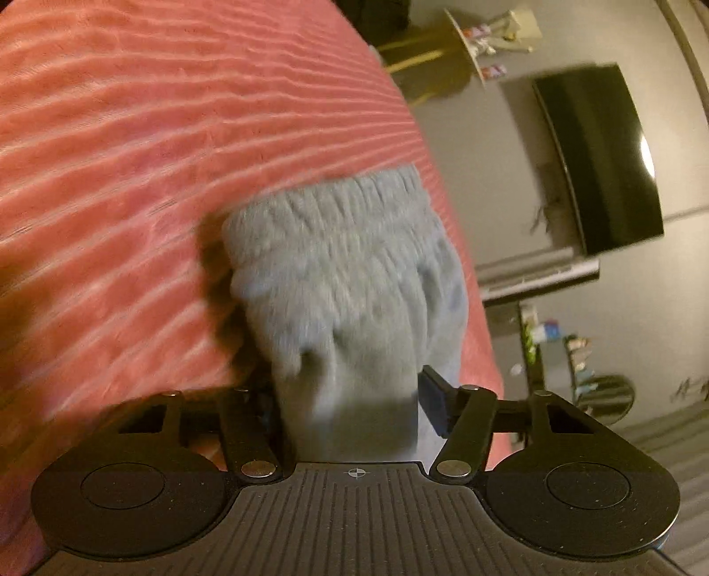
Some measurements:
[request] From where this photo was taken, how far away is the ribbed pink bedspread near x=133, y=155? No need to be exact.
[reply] ~9cm.
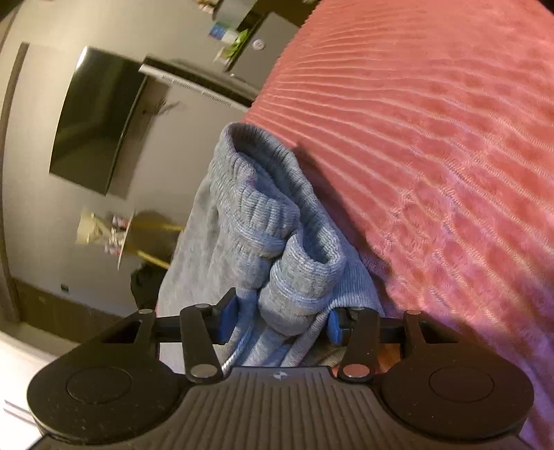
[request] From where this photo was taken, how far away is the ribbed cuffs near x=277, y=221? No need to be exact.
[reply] ~11cm.
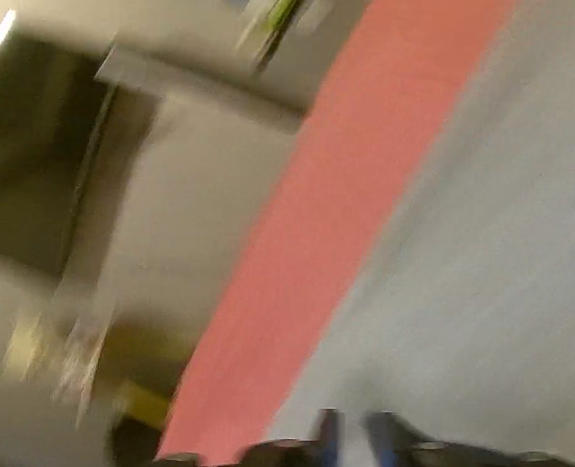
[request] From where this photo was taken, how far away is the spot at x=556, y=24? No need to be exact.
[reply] ~15cm.
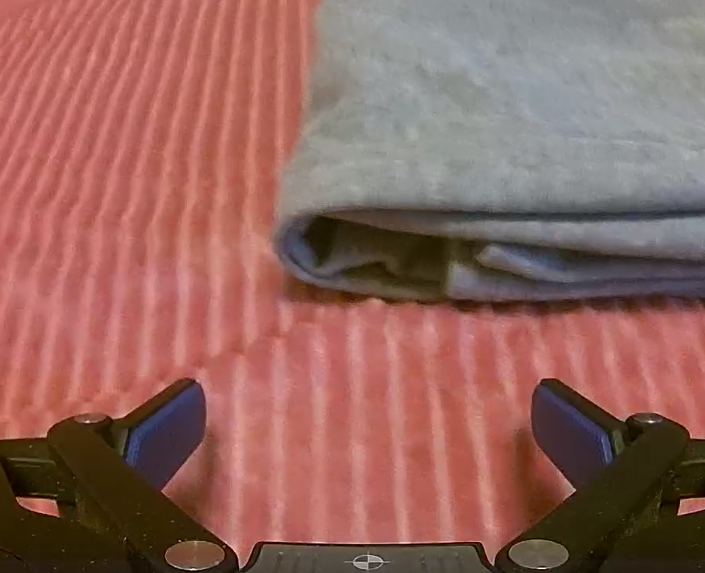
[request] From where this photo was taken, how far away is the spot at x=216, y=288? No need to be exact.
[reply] ~21cm.
